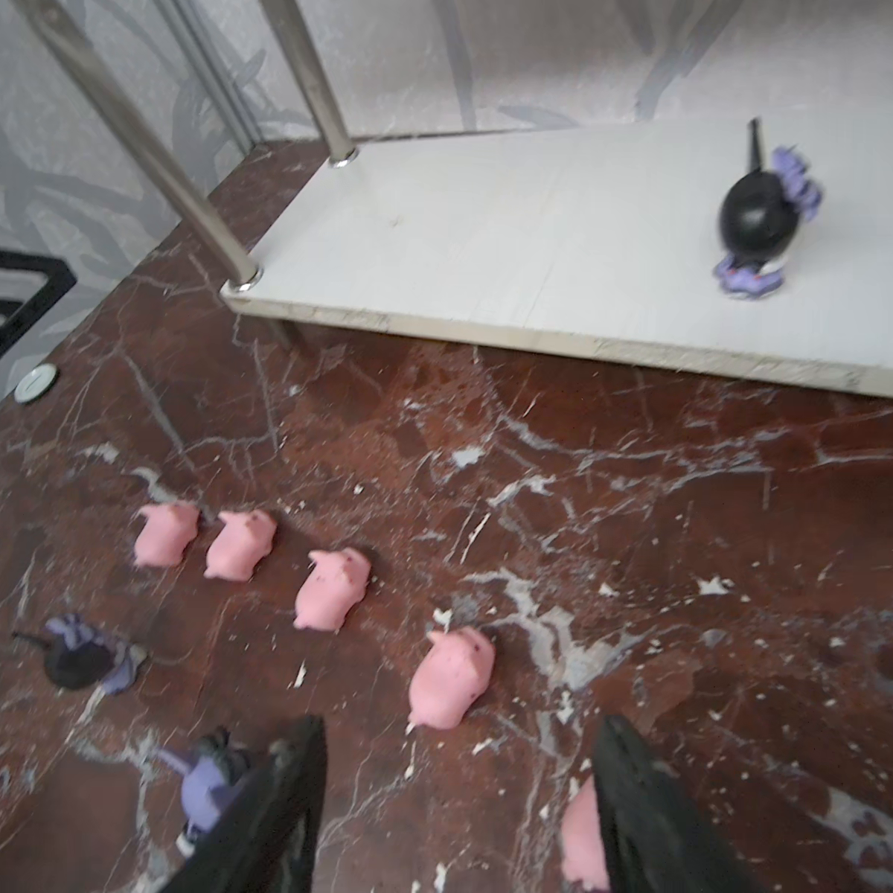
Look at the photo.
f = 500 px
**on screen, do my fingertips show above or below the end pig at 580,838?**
The fingertips appear above the end pig at 580,838 in the frame.

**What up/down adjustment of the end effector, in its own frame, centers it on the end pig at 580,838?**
It's 12 centimetres down.

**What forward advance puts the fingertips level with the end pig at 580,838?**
About 5 centimetres.

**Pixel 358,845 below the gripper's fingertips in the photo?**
Yes.

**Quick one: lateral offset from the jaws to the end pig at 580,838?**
Estimate: 5 centimetres to the right.

